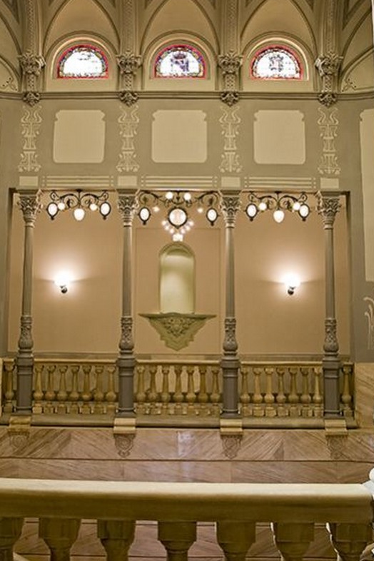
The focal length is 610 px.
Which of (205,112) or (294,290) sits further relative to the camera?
(294,290)

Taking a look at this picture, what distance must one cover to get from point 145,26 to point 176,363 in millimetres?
5795

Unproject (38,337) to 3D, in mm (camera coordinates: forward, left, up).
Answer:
(13824, 3393, -1307)

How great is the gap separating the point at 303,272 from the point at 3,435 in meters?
7.69

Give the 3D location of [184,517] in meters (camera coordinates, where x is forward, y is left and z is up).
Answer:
(2.64, 0.01, -1.01)

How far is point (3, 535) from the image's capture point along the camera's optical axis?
2707 mm

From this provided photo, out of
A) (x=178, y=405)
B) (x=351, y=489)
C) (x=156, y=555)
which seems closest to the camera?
(x=351, y=489)

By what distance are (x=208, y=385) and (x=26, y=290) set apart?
401cm

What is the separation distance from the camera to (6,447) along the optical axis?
9.41 m

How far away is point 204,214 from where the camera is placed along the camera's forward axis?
13986 mm

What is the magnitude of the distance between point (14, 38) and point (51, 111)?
4.58ft

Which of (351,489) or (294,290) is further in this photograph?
(294,290)

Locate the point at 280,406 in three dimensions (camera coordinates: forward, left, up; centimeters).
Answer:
(1008, -154, -206)

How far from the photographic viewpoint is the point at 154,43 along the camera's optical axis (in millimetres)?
10536

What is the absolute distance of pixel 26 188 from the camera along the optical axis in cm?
1025

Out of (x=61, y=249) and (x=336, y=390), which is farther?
(x=61, y=249)

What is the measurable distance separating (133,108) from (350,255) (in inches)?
177

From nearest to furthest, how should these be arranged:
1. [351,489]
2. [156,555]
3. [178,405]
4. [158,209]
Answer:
[351,489], [156,555], [178,405], [158,209]

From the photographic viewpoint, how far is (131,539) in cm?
272

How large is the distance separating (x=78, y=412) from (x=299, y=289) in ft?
20.7

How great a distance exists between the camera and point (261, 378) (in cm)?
1226

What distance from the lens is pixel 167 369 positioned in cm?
1025

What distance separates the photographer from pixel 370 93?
1032 centimetres
